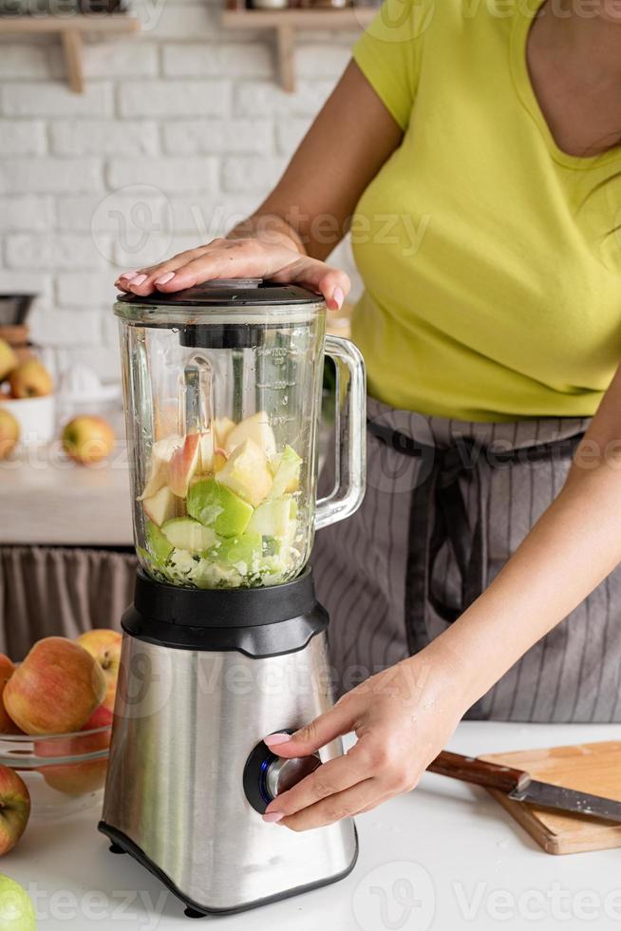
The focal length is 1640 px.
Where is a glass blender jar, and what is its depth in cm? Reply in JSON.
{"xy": [235, 430], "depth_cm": 104.4}
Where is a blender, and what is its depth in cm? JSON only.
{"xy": [227, 588], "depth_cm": 101.5}
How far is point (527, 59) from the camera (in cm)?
134.7
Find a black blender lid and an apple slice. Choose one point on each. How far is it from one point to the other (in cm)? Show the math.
Black blender lid: at (228, 294), depth ≈ 99.5 cm
Apple slice: at (247, 473), depth ≈ 101.3 cm
Offset across the image ≈ 11.0 cm
Depth offset = 101.3 - 99.5 = 1.8 cm
Distance = √(offset across the image² + depth offset²) = √(11.0² + 1.8²) = 11.1 cm
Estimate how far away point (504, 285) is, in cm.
131.8
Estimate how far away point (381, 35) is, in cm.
140.9
